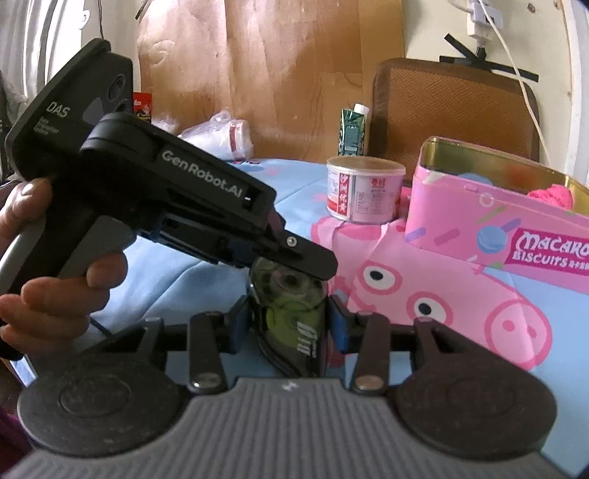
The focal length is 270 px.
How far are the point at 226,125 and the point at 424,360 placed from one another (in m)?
0.56

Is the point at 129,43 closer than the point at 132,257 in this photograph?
No

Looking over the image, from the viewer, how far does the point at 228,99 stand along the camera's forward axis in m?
0.61

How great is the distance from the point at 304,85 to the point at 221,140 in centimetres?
21.3

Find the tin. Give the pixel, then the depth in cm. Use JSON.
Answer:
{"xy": [497, 221], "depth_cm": 17.2}

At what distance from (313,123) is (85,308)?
0.56 meters

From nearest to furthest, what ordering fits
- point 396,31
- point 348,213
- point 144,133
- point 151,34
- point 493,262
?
1. point 144,133
2. point 493,262
3. point 348,213
4. point 396,31
5. point 151,34

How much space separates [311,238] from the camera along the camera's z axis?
0.23 meters

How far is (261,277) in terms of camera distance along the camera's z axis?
0.12 meters

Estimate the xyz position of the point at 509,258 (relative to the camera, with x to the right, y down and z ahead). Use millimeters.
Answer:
(188, 18, 176)

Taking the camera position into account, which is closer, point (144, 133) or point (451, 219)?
point (144, 133)

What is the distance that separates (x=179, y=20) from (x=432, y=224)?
0.79 meters

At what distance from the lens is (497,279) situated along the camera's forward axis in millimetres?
173

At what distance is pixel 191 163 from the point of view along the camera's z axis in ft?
0.29

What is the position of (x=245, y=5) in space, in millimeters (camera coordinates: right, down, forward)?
(-97, -541, 467)

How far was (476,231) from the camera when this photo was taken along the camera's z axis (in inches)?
7.33

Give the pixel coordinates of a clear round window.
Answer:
[291,313]

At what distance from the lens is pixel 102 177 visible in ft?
0.29

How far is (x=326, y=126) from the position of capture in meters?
0.55
